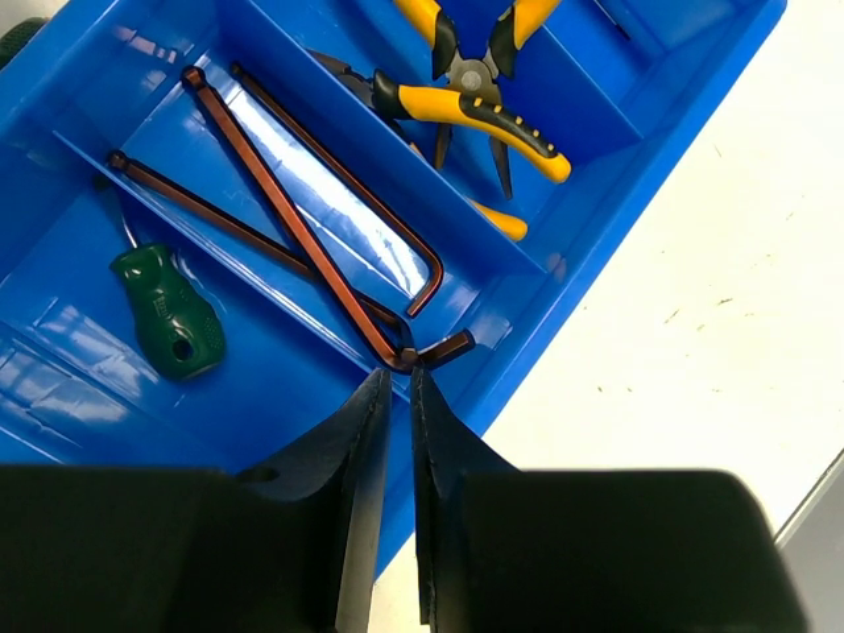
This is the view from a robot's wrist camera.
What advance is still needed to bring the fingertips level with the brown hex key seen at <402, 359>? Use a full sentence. Ignoring sideways offset, the brown hex key seen at <402, 359> is ahead of the fingertips along the tool axis by 6.2 centimeters.
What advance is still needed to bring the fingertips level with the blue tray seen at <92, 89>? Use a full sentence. Ignoring sideways offset, the blue tray seen at <92, 89> is ahead of the fingertips along the tool axis by 9.6 centimeters.
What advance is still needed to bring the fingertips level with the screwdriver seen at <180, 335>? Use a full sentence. Ignoring sideways offset, the screwdriver seen at <180, 335> is ahead of the fingertips along the tool axis by 4.9 centimeters.
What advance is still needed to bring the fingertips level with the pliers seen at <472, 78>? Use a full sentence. Ignoring sideways offset, the pliers seen at <472, 78> is ahead of the fingertips along the tool axis by 14.7 centimeters.
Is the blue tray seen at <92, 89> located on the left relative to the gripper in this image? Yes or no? Yes
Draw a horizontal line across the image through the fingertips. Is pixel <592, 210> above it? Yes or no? Yes.
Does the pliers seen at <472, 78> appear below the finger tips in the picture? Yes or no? No.
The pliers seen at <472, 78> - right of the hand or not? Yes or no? Yes
